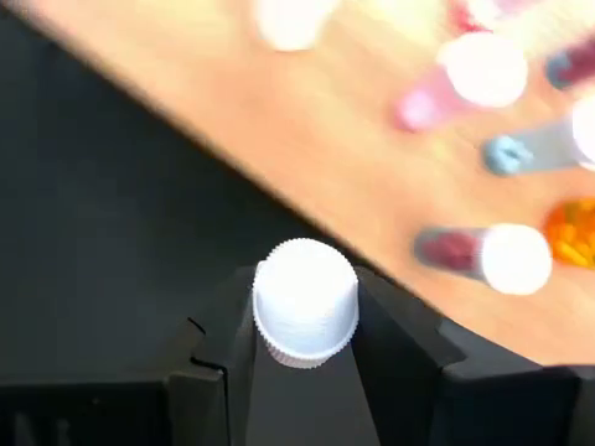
- the white cap at pixel 516,260 span across: 2.7 cm.
- the white cap at pixel 516,260 camera range: 15.1 cm.
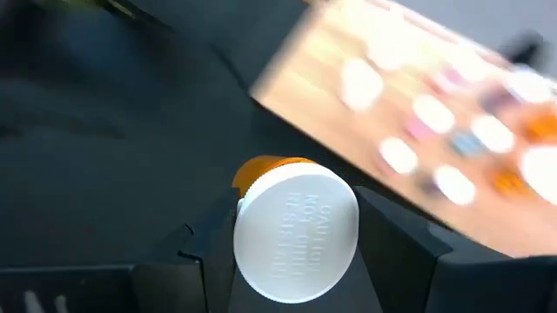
- the white cap at pixel 453,183 camera range: 32.5 cm.
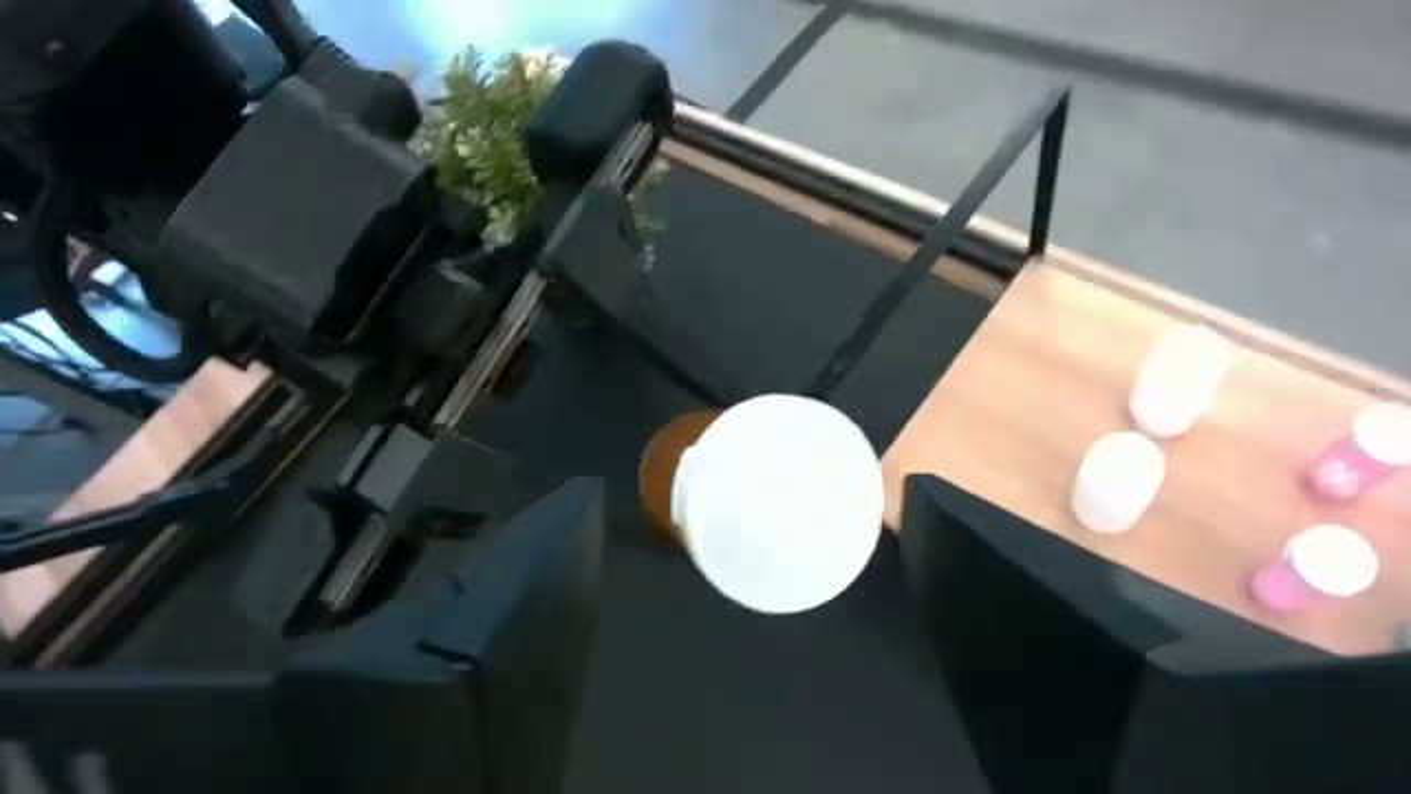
- the white cap at pixel 777,486 camera range: 14.2 cm.
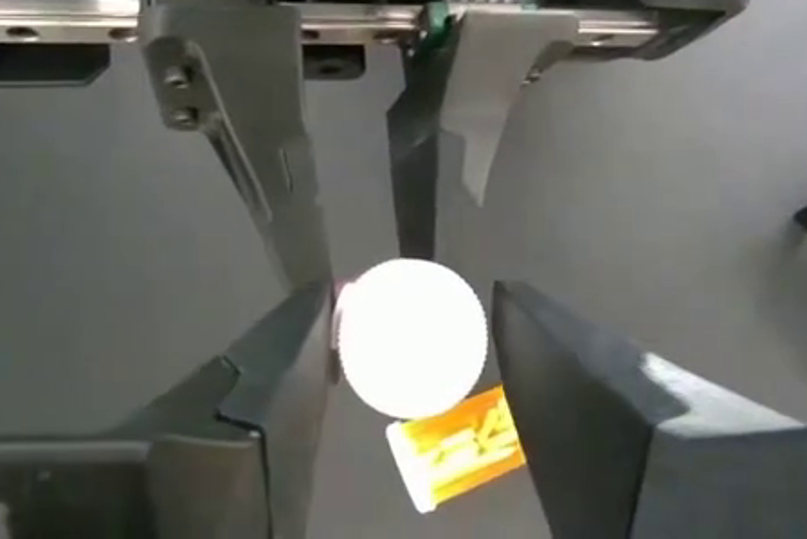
- the white cap at pixel 411,312 camera range: 9.1 cm.
